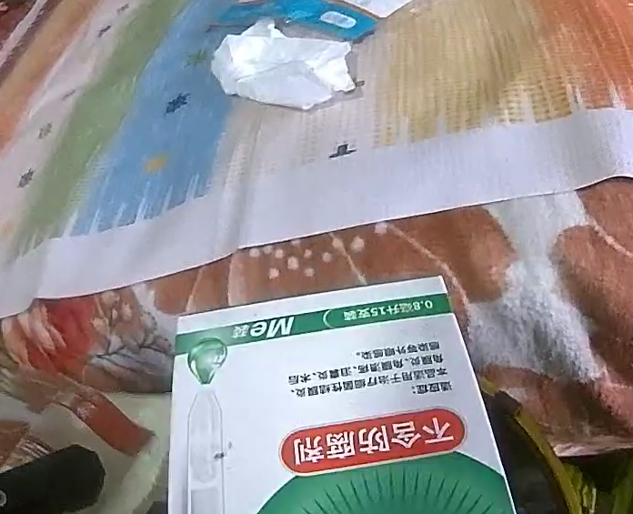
how far away is point (566,152) from point (300,402)
I need it in millimetres. A rough figure will do. Format: JSON
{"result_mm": 178}

Compute the norm of the vector from point (472,72) to point (413,6). I need it in millimetres. A rough figure will do. Format: JSON
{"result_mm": 95}

If you stretched a string from point (416,180) straight to point (33,26), how long would it be in millimetres? A rough figure will do. Format: JSON
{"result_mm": 945}

Of the two, point (566,152) and point (472,72), which one is farther back? Format: JSON
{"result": "point (472,72)"}

Do you think point (33,26) or point (413,6) is closer to the camera? Format: JSON
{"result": "point (413,6)"}

